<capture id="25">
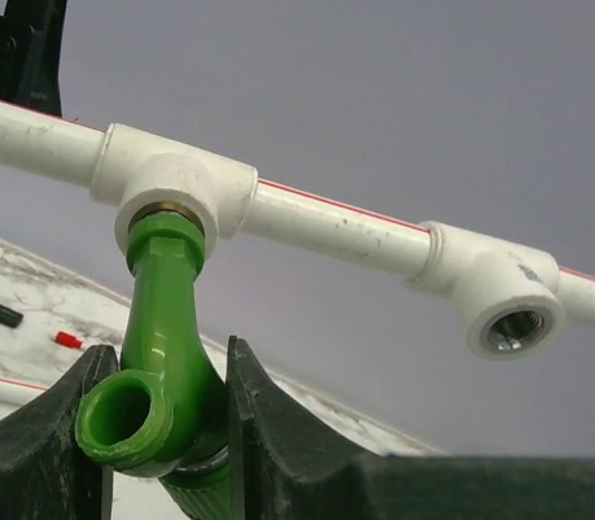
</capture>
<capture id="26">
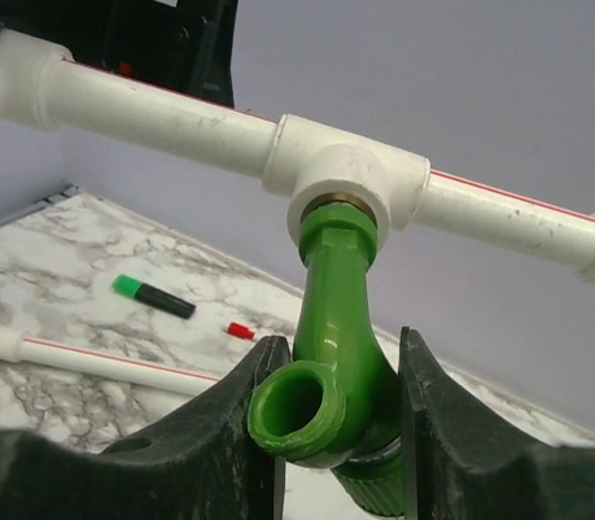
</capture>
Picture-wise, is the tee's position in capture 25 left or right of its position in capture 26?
left
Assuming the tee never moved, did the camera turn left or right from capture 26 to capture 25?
right
